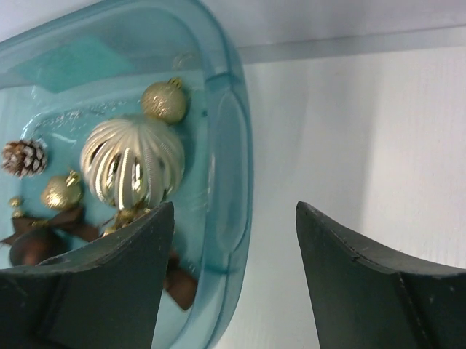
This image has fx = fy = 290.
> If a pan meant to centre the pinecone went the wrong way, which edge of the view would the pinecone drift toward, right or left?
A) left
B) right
A)
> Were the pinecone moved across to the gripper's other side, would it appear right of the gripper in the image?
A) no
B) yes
B)
